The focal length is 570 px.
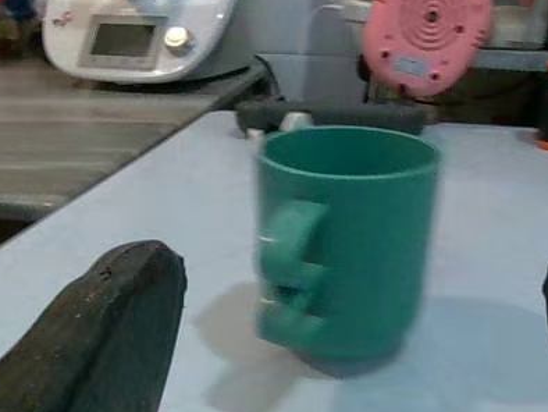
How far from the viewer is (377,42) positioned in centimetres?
63.0

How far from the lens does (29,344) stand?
6.8 cm

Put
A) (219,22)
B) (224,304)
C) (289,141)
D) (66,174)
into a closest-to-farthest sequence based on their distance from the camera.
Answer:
(289,141) < (224,304) < (66,174) < (219,22)

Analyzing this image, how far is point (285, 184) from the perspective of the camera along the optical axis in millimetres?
214

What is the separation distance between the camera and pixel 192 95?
80.7 centimetres

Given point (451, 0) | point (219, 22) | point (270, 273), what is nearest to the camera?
point (270, 273)

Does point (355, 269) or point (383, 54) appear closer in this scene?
point (355, 269)

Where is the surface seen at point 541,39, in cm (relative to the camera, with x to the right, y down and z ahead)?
(31.4, -19.5, 65.5)

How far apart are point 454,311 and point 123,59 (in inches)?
25.94

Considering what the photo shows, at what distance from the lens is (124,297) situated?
7.8 centimetres

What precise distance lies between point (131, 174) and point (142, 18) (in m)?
0.398

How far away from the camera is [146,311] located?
8.5cm

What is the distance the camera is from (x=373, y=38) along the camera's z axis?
631mm

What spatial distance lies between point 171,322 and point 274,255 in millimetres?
106

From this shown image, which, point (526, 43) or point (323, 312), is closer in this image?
point (323, 312)

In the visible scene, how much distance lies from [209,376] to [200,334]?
0.033 meters

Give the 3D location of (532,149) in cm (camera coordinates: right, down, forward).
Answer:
(26.8, -5.9, 57.4)

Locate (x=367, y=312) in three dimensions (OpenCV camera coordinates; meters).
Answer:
(0.039, 0.044, 0.231)

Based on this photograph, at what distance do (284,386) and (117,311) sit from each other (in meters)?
0.185

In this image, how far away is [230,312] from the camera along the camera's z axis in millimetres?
300

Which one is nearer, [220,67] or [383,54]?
[383,54]

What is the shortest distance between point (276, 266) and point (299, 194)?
0.029 metres

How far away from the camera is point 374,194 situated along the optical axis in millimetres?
207
